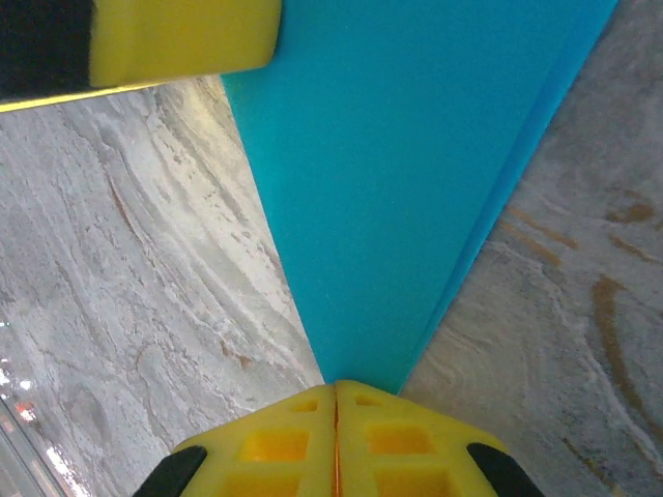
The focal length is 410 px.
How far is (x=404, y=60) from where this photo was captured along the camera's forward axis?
69 millimetres

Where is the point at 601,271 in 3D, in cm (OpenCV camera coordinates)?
(4.1, 0.4, 6.2)

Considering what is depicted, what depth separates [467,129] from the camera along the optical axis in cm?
6.6

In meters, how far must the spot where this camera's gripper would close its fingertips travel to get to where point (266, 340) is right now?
0.025

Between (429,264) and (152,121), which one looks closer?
(429,264)

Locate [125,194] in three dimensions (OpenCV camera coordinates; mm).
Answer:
(-65, -17, 126)

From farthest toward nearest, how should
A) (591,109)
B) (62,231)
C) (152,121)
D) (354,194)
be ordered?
1. (62,231)
2. (152,121)
3. (354,194)
4. (591,109)

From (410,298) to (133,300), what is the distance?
102mm

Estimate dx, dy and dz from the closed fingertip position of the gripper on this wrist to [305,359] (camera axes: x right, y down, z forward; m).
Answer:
(-0.008, -0.008, 0.006)

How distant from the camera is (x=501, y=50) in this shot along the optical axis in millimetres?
60

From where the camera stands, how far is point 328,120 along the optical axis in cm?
8.0

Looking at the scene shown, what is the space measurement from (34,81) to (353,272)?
2.34 inches

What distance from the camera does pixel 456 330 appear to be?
76mm

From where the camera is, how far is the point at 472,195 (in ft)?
0.223

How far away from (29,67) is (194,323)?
0.084 m

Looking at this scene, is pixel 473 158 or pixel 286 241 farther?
pixel 286 241

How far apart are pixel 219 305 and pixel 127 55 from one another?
72 mm

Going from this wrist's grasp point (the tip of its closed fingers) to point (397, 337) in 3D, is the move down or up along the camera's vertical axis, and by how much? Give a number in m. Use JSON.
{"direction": "up", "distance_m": 0.018}

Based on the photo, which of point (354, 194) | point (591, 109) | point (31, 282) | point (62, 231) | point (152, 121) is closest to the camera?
point (591, 109)

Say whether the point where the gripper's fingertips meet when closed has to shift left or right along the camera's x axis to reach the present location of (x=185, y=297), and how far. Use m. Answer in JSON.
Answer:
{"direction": "left", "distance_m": 0.045}

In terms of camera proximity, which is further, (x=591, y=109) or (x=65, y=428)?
(x=65, y=428)

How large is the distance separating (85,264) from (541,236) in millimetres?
152

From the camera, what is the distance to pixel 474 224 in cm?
6.9

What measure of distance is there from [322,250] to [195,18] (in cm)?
4.8

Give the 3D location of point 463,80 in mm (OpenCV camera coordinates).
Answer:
(21, -27, 64)

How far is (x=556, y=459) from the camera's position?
0.071 metres

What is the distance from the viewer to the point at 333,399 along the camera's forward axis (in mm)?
81
